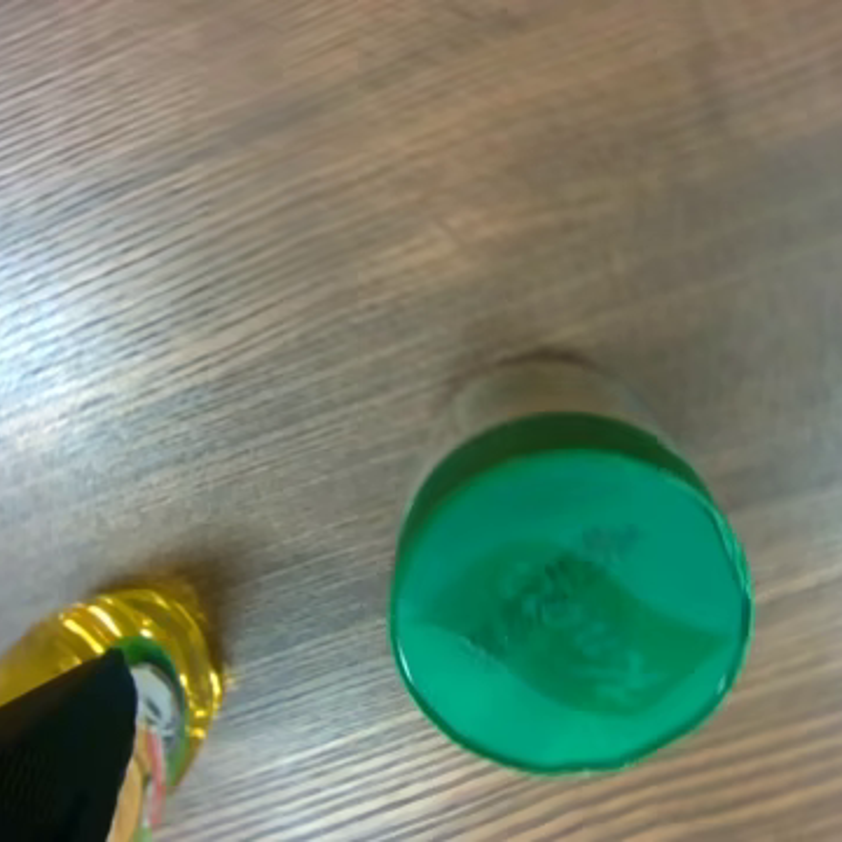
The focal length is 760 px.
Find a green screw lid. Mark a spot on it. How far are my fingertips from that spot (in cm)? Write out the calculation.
Where the fingertips would meet: pixel (498, 698), depth ~ 9.5 cm
Green screw lid: pixel (571, 623), depth ~ 13.6 cm
Forward = object depth - fingertip depth = 13.6 - 9.5 = 4.1 cm
Right of the fingertips ~ 1.3 cm
Down from the fingertips ~ 0.2 cm
Straight-line distance = sqrt(forward**2 + right**2 + down**2) = sqrt(4.1**2 + 1.3**2 + 0.2**2) = 4.3 cm
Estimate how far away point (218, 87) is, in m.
0.189
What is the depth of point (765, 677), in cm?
23.5
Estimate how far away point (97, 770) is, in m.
0.086
